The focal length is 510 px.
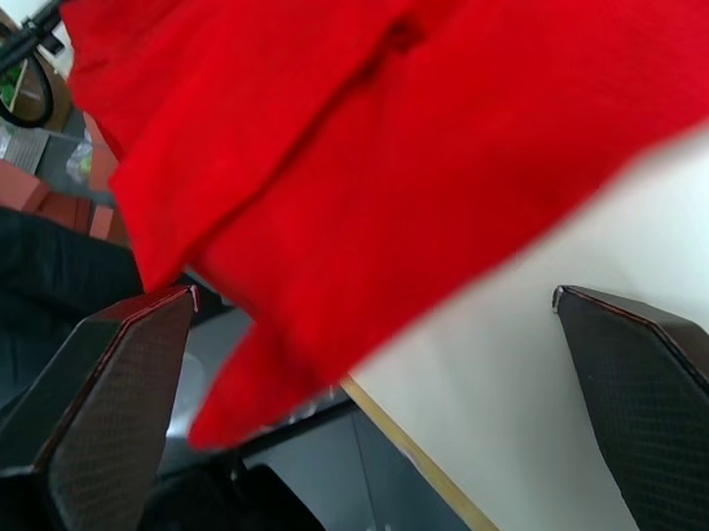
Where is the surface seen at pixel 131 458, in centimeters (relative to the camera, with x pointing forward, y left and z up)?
(7.3, 3.2, -2.8)

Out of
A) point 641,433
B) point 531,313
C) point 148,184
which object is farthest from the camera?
point 148,184

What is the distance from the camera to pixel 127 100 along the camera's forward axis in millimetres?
173

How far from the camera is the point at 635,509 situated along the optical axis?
7.7 centimetres

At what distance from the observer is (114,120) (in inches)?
6.86

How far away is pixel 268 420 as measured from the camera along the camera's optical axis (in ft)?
0.397

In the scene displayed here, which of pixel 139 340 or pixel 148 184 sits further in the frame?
pixel 148 184

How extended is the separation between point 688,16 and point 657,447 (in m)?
0.067

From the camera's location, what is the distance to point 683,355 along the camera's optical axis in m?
0.067

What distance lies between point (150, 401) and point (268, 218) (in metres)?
0.062

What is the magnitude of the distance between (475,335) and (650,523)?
0.044m

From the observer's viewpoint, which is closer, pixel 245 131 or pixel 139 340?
pixel 139 340

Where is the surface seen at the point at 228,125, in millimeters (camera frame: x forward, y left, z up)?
(140, 35, 39)

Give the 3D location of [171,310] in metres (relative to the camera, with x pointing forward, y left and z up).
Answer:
(0.090, 0.033, -0.008)

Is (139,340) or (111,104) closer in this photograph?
(139,340)

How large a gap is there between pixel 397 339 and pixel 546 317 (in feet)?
0.103

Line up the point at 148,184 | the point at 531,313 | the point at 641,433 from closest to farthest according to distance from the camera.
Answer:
the point at 641,433 < the point at 531,313 < the point at 148,184

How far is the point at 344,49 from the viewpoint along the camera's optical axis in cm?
12.2

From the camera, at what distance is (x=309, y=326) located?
0.116 metres

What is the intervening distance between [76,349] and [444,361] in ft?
0.235

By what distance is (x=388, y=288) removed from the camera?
4.33 inches

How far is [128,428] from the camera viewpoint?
0.235 feet

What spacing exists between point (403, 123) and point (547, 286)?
4.5cm
